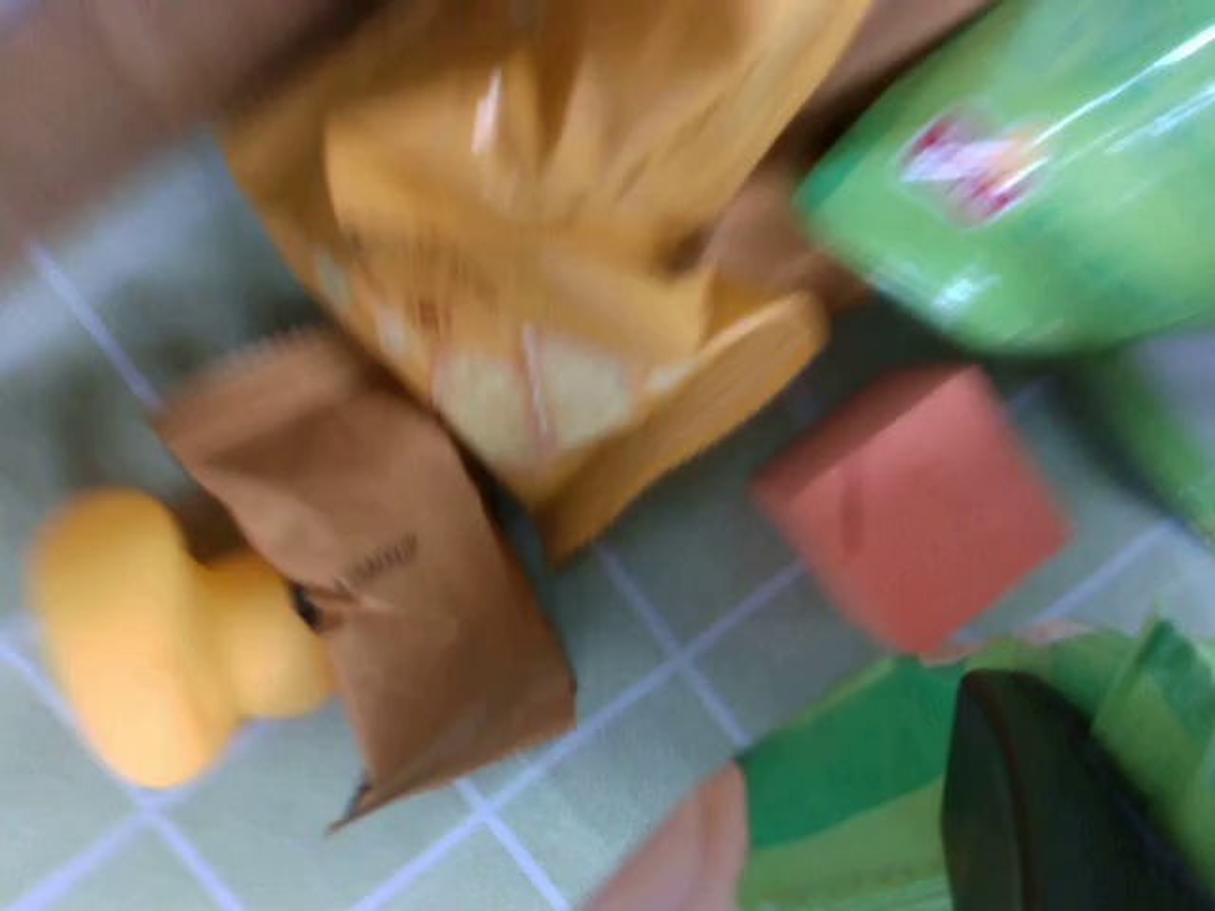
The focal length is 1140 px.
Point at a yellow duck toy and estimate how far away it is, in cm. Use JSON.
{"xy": [133, 629], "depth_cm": 18.7}
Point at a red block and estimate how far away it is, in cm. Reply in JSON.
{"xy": [912, 501], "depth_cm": 20.7}
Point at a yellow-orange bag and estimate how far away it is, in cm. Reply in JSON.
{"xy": [553, 285], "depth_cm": 18.0}
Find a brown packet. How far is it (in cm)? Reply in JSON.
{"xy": [382, 572], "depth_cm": 19.1}
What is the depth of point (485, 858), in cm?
23.5
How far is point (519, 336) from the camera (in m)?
0.189
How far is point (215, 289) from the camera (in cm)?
21.5
